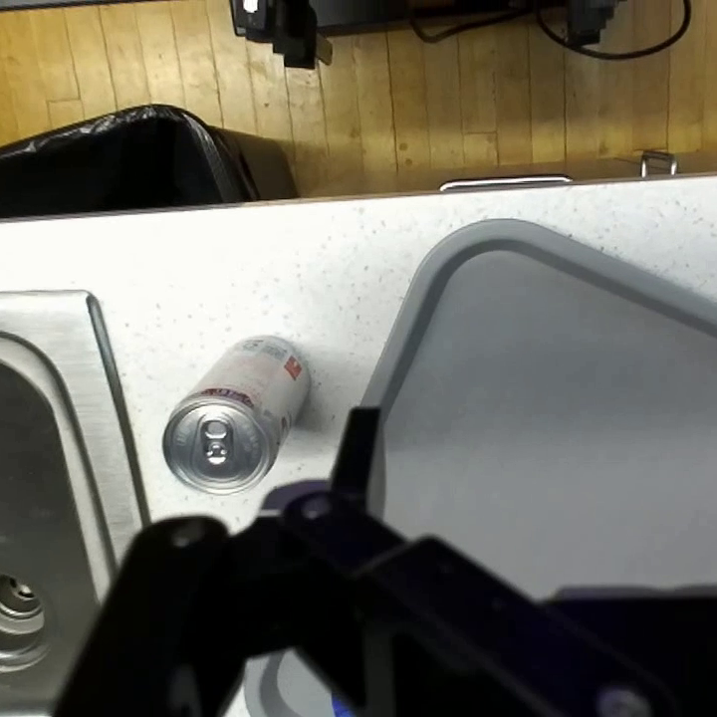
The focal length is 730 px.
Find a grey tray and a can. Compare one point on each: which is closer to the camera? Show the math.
Grey tray: at (580, 389), depth ≈ 46.1 cm
Can: at (230, 421), depth ≈ 35.9 cm
Comparison: 35.9 < 46.1
Closer: can
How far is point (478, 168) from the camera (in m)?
1.268
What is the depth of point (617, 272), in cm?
42.7
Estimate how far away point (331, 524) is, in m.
0.108
